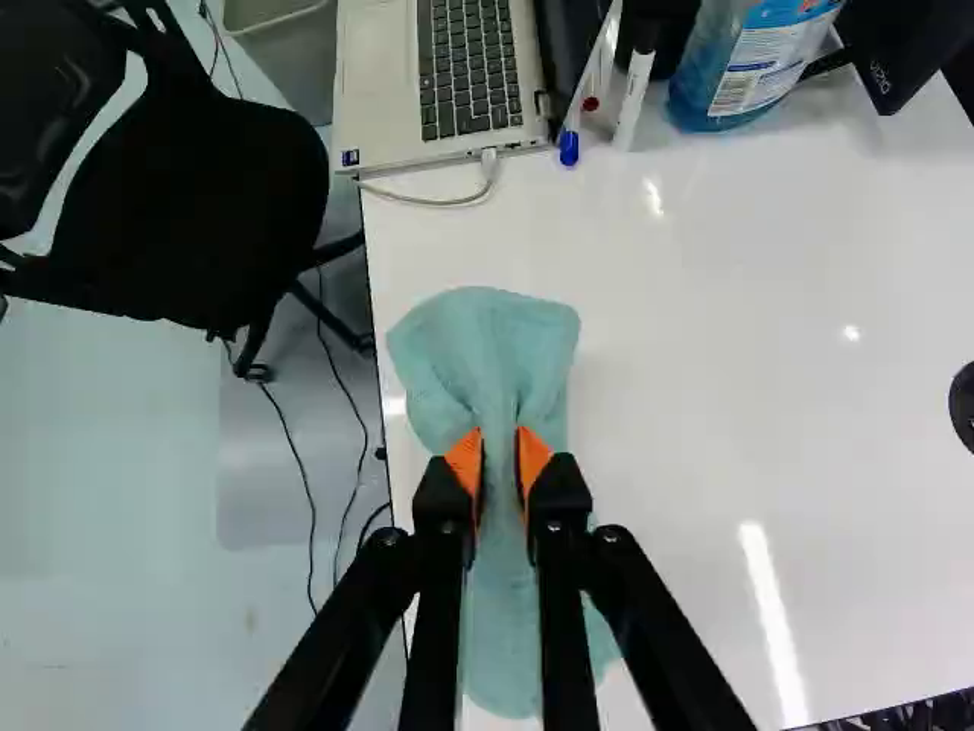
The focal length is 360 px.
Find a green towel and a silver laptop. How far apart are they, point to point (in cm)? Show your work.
Green towel: pixel (481, 357), depth ≈ 18.6 cm
Silver laptop: pixel (437, 76), depth ≈ 37.1 cm
Offset in the image plane ≈ 30.6 cm
Depth offset = 37.1 - 18.6 = 18.5 cm
Total distance = √(offset in the image plane² + depth offset²) = √(30.6² + 18.5²) = 35.8 cm
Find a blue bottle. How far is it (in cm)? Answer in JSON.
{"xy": [749, 52], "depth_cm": 26.5}
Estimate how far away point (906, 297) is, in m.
0.291
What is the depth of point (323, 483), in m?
1.107
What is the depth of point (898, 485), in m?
0.265
